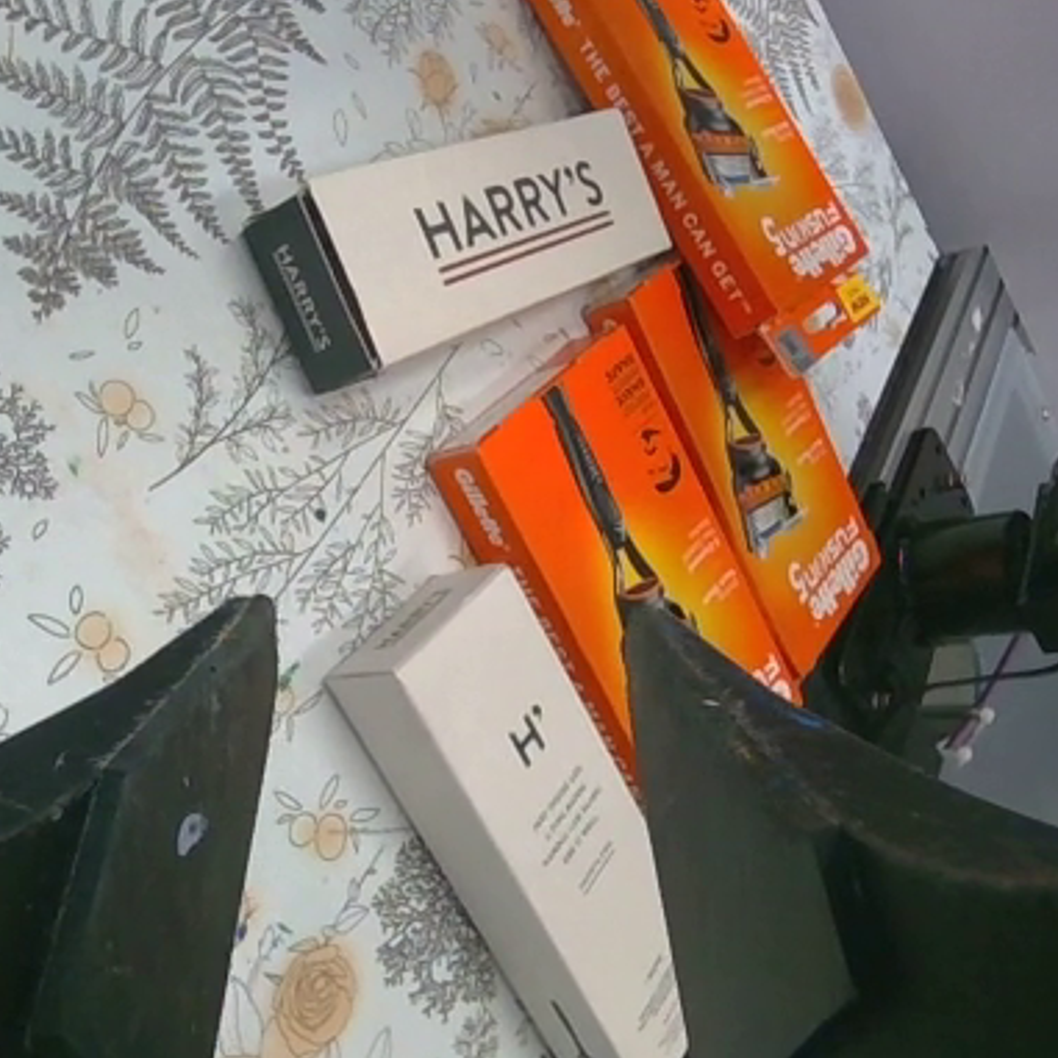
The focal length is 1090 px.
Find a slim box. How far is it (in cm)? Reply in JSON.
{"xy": [398, 256], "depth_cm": 31.5}
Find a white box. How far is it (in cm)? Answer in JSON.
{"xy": [470, 720], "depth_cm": 30.5}
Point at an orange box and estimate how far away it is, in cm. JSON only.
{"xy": [748, 423], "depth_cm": 45.8}
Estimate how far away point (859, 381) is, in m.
0.59
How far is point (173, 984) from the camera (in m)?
0.10
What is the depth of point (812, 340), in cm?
44.9
